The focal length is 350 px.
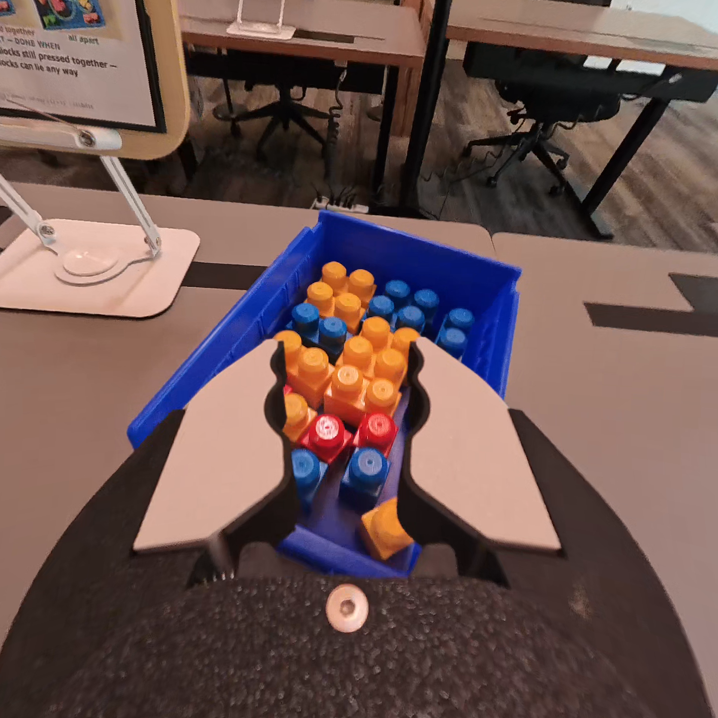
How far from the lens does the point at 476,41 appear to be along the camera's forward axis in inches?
47.54

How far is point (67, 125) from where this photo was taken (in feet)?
0.900

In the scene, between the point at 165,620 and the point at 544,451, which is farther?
the point at 544,451

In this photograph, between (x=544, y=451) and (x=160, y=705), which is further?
(x=544, y=451)

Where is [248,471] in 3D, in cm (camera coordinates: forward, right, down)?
(7.3, -2.4, 2.4)

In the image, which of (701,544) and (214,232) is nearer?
(701,544)

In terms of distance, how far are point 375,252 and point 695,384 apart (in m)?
0.409

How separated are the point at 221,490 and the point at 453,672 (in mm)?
49

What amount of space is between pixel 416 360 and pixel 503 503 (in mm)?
56

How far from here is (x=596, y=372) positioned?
16.41 inches

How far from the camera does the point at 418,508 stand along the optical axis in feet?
0.231

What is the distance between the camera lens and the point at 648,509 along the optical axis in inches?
12.69

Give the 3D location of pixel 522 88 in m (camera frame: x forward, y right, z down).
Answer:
(1.856, 0.839, -1.399)

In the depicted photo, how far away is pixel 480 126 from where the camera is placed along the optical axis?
2669mm

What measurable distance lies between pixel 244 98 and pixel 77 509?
3196 millimetres

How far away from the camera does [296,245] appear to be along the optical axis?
13.00 inches

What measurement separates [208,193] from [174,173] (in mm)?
277

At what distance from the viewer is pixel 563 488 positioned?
7.2 cm

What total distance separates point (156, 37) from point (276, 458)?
0.341m

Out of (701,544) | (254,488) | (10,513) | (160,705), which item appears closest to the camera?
(160,705)

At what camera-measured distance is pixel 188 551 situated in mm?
59

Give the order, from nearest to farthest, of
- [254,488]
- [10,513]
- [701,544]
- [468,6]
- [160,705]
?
1. [160,705]
2. [254,488]
3. [10,513]
4. [701,544]
5. [468,6]

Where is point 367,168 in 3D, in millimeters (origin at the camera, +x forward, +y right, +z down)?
(2125, 45, -1152)
